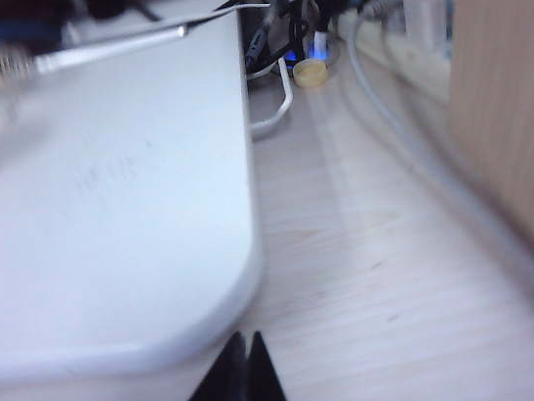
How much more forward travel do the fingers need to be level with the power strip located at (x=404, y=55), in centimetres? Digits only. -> 31.0
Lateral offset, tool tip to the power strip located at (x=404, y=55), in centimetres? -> 9.8 right
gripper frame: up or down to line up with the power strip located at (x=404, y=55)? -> down
